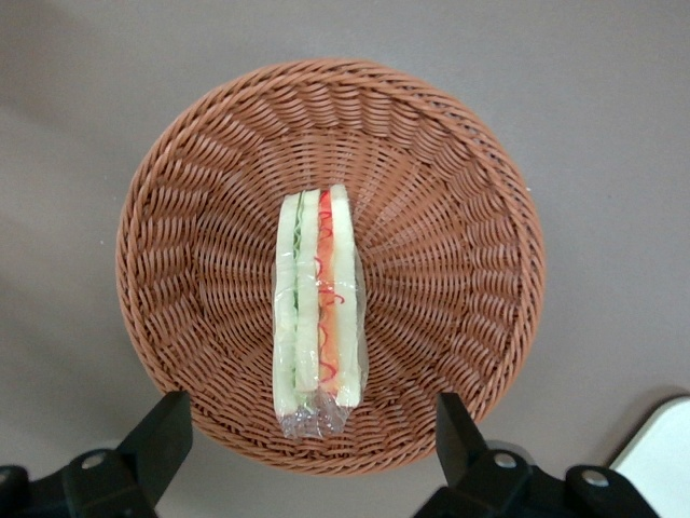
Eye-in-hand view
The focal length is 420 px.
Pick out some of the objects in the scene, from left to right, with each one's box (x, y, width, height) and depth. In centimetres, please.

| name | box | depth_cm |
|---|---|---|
| brown wicker basket | [116, 59, 428, 416] | 31.2 |
| wrapped sandwich | [273, 185, 94, 252] | 23.0 |
| white plastic object | [610, 396, 80, 122] | 35.8 |

